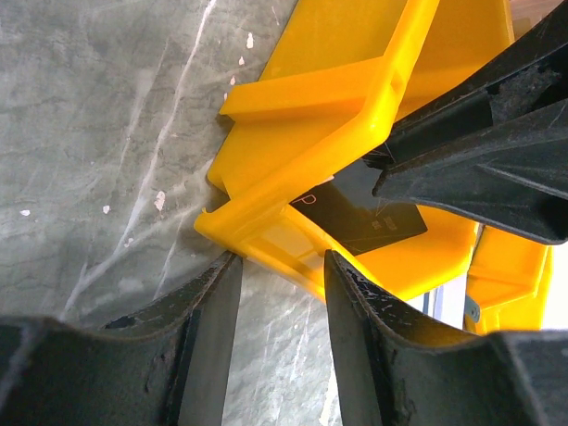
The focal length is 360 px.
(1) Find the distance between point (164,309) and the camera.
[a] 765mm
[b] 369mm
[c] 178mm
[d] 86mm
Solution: [d]
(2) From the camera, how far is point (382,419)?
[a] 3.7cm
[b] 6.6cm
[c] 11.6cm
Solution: [b]
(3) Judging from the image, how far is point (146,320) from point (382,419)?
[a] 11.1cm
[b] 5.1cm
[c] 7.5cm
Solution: [b]
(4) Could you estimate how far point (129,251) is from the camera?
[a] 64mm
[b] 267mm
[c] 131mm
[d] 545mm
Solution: [c]
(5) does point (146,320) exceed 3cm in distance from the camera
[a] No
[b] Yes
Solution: [b]
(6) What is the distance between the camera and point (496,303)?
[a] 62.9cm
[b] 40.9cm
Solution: [b]
